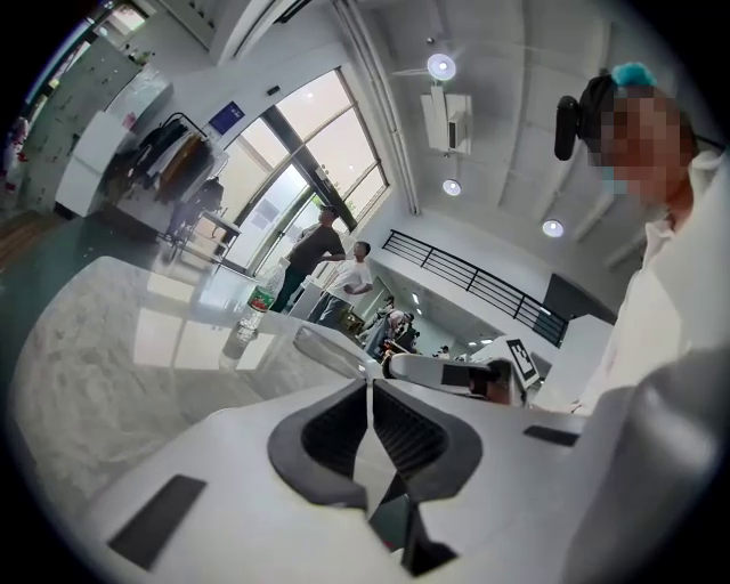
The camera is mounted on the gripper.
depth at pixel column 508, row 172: 293.9 centimetres
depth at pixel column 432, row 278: 473.9 centimetres
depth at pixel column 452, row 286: 451.2 centimetres
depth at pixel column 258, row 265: 319.0 centimetres
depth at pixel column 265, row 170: 241.5 centimetres
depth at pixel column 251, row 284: 296.0 centimetres
